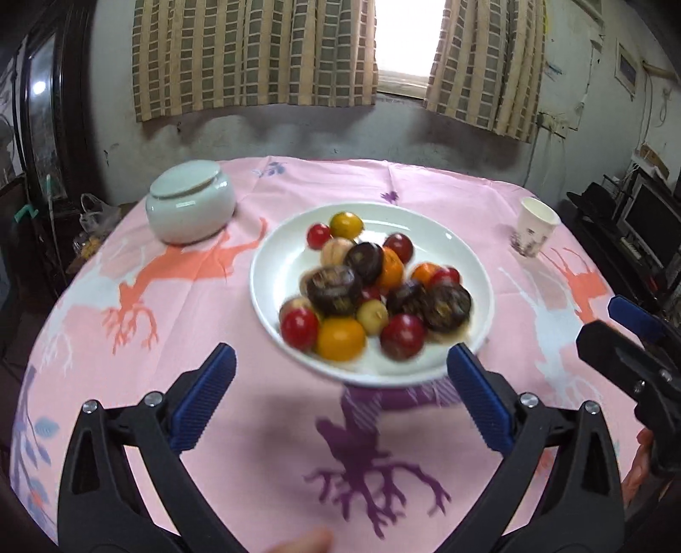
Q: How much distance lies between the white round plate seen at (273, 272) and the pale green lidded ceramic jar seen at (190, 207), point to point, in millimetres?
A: ~142 millimetres
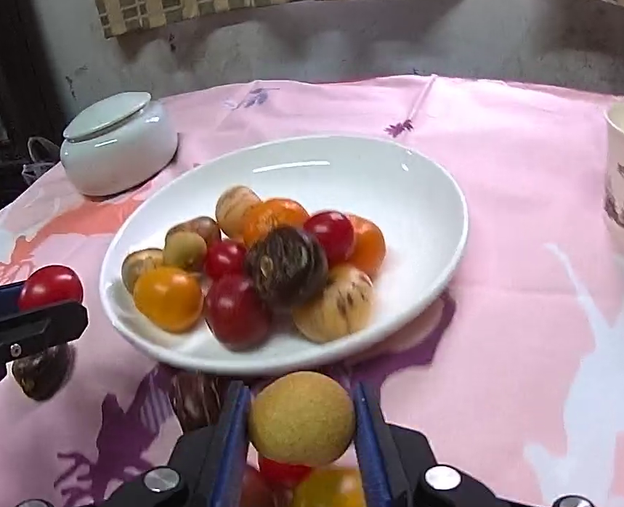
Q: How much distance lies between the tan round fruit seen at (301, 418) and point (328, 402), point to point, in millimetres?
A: ~8 millimetres
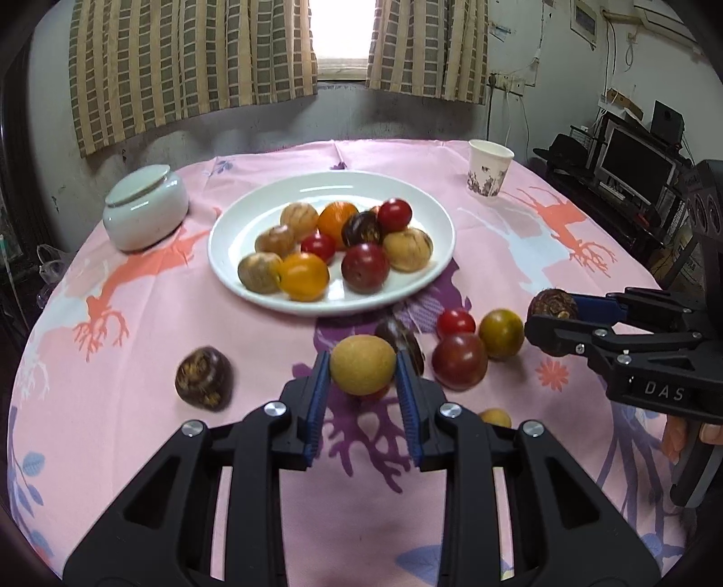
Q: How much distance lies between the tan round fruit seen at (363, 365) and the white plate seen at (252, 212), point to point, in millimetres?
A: ~272 millimetres
